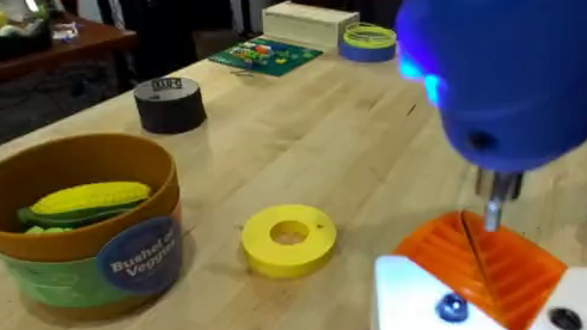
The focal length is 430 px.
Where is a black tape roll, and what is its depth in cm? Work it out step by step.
Position in the image: (171, 105)
Opposite edges: (138, 112), (201, 98)
Span in the image = √((201 − 138)² + (112 − 98)²) = 65 px
Physical span ≈ 8.3 cm
Depth = focal length × physical span / span in the image = 430 × 8.3 / 65 = 54.9 cm
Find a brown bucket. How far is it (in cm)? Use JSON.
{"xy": [96, 264], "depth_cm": 29.7}
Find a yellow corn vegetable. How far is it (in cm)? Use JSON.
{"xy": [86, 203], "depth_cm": 34.4}
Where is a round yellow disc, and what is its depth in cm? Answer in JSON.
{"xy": [288, 239], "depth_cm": 42.3}
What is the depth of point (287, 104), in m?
0.682
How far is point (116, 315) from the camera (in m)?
0.344
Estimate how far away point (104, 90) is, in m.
2.890
